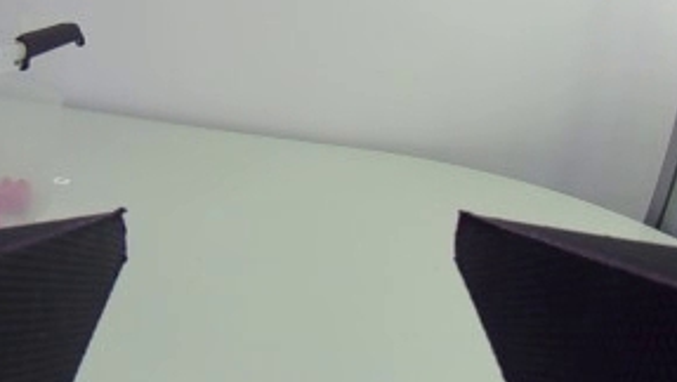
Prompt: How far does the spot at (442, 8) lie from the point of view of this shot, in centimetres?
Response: 75

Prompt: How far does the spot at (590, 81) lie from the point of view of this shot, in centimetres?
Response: 81

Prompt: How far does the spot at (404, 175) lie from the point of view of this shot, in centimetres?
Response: 72

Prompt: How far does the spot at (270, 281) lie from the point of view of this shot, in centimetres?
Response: 44

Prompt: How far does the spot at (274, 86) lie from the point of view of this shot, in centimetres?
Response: 78

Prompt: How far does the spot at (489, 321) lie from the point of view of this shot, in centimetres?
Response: 10

